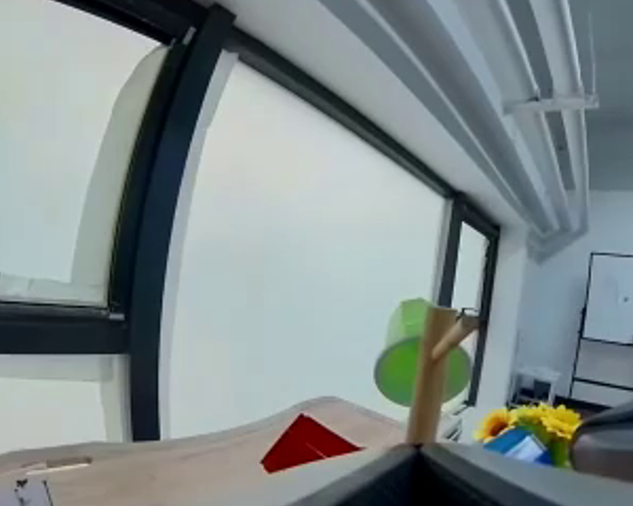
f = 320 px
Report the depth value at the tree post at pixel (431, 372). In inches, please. 6.8
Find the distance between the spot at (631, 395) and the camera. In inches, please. 74.3
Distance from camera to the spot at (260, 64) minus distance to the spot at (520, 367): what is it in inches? -65.9
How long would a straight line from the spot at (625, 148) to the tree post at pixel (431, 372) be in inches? 154.9
